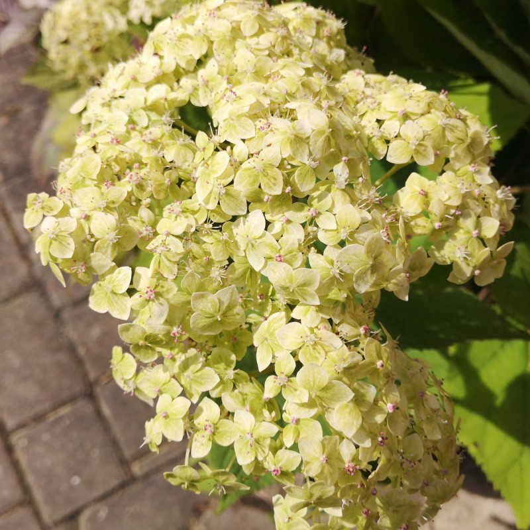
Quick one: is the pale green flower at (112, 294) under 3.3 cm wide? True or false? True.
